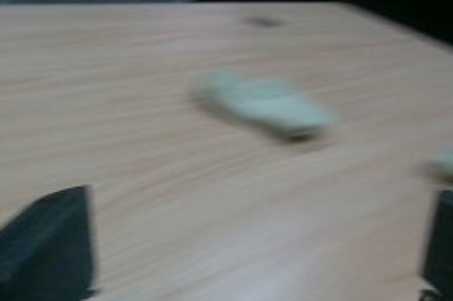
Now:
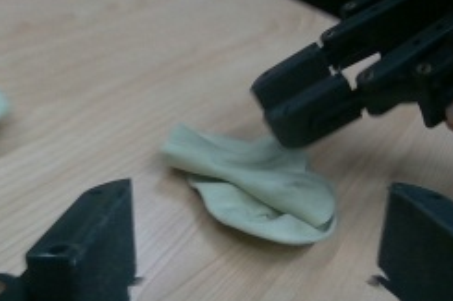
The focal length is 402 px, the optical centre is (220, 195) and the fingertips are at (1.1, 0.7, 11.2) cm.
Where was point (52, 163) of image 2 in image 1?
[356, 158]
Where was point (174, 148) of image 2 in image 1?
out of view
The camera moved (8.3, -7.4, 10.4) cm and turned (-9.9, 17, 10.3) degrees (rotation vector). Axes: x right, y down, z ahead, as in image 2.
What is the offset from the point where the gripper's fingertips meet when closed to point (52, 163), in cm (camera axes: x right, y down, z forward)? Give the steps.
In image 1: (356, 158)
Lens distortion: small
With the camera's turn undone = (356, 158) rotated by (9.9, -17, -10.3) degrees = (220, 77)
Shift in x = 220 − 52 = 168 px
Pixels from centre = 220 − 220 = 0 px
Depth = (focal length × move right − pixels from centre × move ahead) ÷ shift = (402 × 8.3 − 0 × 10.4) ÷ 168 = (3336.6 − 0) ÷ 168 = 3336.6 ÷ 168 = 19.9 cm
Right of the camera = (x − centre x) × depth ÷ focal length = (52 − 220) × 19.9 ÷ 402 = -8.3 cm
Down from the camera = (y − centre y) × depth ÷ focal length = (163 − 195) × 19.9 ÷ 402 = -1.6 cm
Offset = (right, down, depth) − fingertips = (-8.3, -1.6, 19.9) − (1.1, 0.7, 11.2) = (-9.4, -2.3, 8.7) cm
Between the fingers? no
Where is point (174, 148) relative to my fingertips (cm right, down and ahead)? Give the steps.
In image 1: out of view, so can't triangulate
Depth ≈ 20.5 cm
Right of the camera = (x − centre x) × depth ÷ focal length = (174 − 220) × 20.5 ÷ 402 = -2.3 cm
Down from the camera = (y − centre y) × depth ÷ focal length = (148 − 195) × 20.5 ÷ 402 = -2.4 cm
Offset = (right, down, depth) − fingertips = (-2.3, -2.4, 20.5) − (1.1, 0.7, 11.2) = (-3.4, -3.1, 9.3) cm
Between the fingers? no
